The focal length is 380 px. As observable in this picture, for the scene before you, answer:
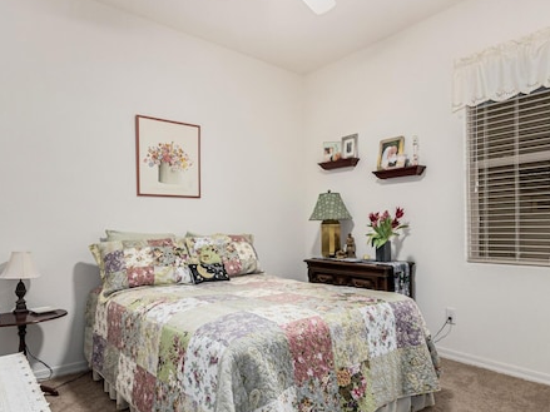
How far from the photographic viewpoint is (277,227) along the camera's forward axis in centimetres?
425

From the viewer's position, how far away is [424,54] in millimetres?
3405

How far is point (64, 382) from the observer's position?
265 centimetres

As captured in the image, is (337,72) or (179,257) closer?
(179,257)

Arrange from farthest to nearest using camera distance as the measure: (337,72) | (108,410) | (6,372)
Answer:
(337,72)
(108,410)
(6,372)

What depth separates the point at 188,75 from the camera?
3622 mm

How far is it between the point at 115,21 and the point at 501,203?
3.38 m

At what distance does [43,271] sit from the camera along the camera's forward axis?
276 cm

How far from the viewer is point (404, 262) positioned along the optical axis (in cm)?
334

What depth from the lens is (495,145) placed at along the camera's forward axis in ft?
9.83

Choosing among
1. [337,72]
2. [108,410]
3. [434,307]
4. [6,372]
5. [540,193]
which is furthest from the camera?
[337,72]

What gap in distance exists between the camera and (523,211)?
111 inches

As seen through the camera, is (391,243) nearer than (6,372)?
No

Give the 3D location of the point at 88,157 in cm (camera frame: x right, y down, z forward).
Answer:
(-145, -37, 302)

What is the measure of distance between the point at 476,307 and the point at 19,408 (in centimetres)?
300

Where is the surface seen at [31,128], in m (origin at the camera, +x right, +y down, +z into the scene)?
(-1.73, -0.55, 2.78)

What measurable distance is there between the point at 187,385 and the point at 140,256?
134cm

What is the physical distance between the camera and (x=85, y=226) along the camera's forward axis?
9.74 feet

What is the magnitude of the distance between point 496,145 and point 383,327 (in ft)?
6.13

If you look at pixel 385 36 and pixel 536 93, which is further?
pixel 385 36

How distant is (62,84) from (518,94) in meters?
3.37

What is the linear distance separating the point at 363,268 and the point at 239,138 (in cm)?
182

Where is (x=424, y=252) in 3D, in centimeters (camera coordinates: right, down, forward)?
(130, 41, 332)
